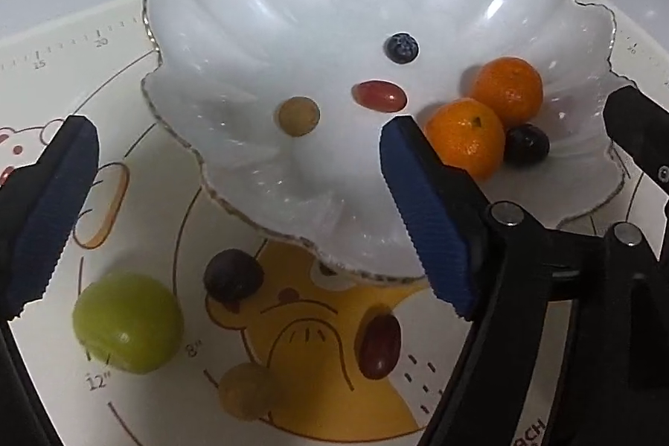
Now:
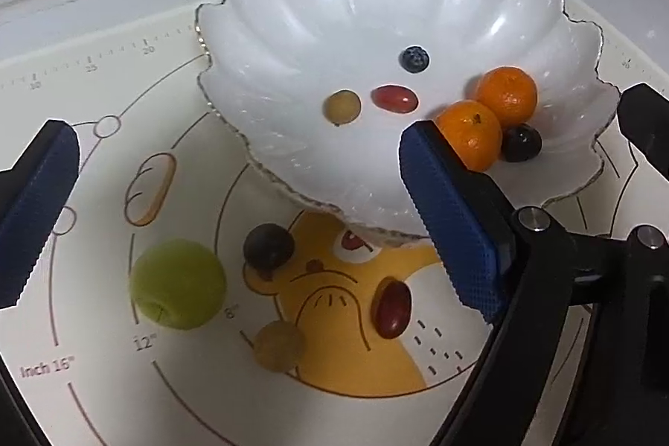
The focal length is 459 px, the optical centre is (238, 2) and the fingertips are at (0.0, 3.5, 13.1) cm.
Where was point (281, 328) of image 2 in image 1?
[249, 372]
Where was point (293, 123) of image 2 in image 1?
[259, 127]
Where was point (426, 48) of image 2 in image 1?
[415, 36]
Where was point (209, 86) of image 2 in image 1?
[154, 90]
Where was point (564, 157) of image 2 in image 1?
[575, 163]
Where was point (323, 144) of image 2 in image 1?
[295, 151]
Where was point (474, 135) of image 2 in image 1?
[474, 141]
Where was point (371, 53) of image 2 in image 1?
[353, 42]
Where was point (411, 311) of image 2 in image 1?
[401, 346]
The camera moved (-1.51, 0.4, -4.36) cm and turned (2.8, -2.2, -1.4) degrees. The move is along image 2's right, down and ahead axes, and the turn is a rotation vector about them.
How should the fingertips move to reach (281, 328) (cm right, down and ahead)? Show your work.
In image 1: (249, 372)
Lens distortion: too large to triangulate
Depth ≈ 18.1 cm
Right of the camera ≈ 2.1 cm
Down from the camera ≈ 15.8 cm
Offset = (right, down, depth) − fingertips = (2.1, 15.8, 18.1) − (0.0, 3.5, 13.1) = (2.1, 12.3, 5.0) cm
Between the fingers? no
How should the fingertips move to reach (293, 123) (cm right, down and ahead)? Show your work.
In image 1: (259, 127)
Lens distortion: small
With the camera's turn undone = (259, 127) rotated by (-2.8, 2.2, 1.4) degrees = (274, 152)
Parallax in y = 152 − 123 = 29 px
Pixels from centre = 152 − 2 = 150 px
Depth = (focal length × move down − pixels from centre × move ahead) ÷ parallax = (459 × 0.4 − 150 × (-4.36)) ÷ 29 = (183.6 − (-654)) ÷ 29 = 837.6 ÷ 29 = 28.9 cm
Right of the camera ≈ 3.6 cm
Down from the camera ≈ 7.9 cm
Offset = (right, down, depth) − fingertips = (3.6, 7.9, 28.9) − (0.0, 3.5, 13.1) = (3.6, 4.4, 15.8) cm
Between the fingers? no
